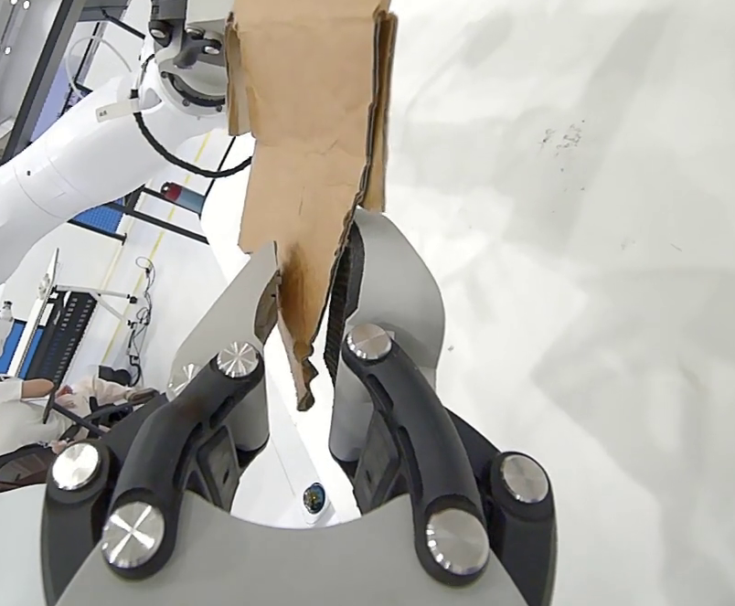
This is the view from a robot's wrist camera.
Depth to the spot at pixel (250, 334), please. It's about 9.7 centimeters away.
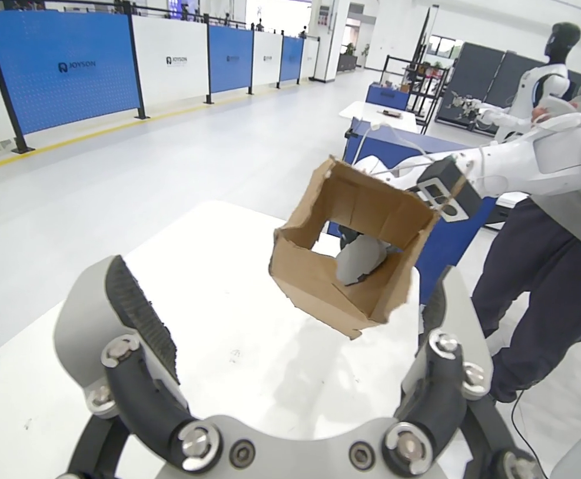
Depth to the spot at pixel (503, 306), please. It's about 100.3 centimeters away.
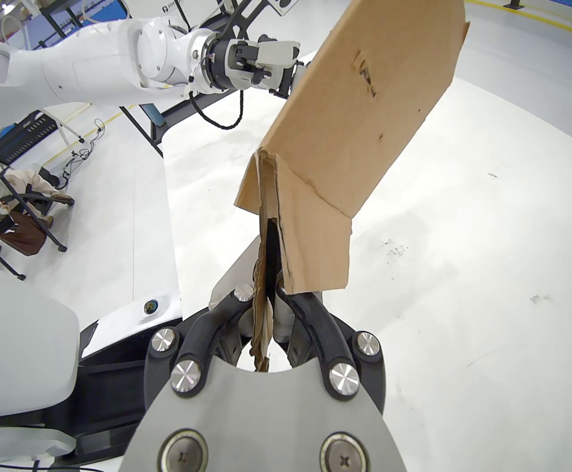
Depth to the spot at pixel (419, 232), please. It's about 25.2 centimeters away.
